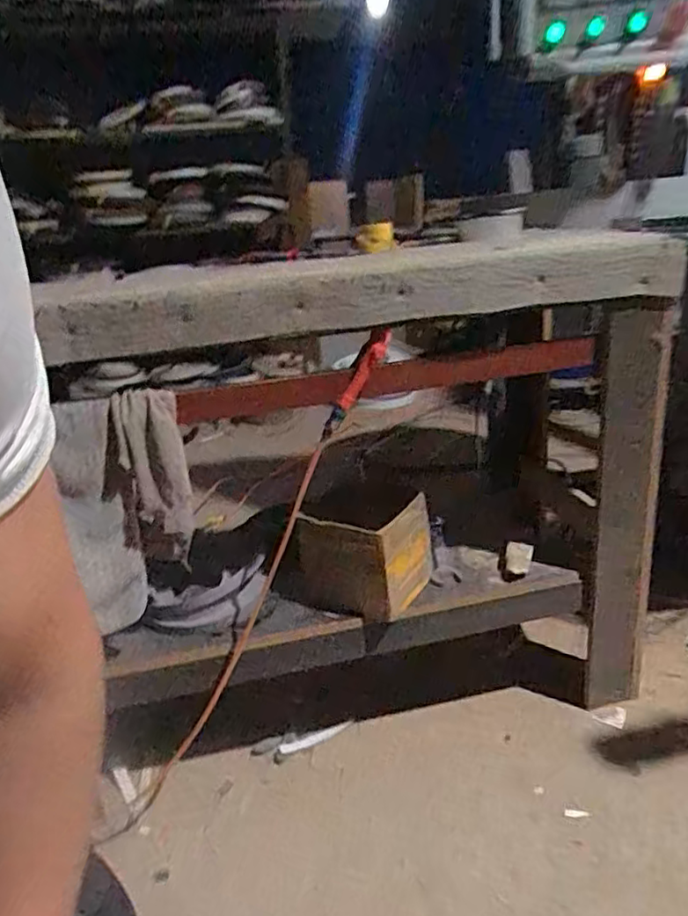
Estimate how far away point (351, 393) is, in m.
1.02
